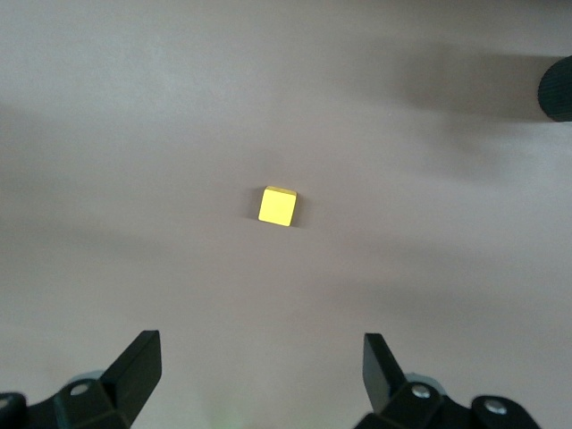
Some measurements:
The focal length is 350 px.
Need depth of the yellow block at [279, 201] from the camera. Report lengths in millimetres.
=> 525
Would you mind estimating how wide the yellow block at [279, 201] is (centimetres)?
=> 4.9
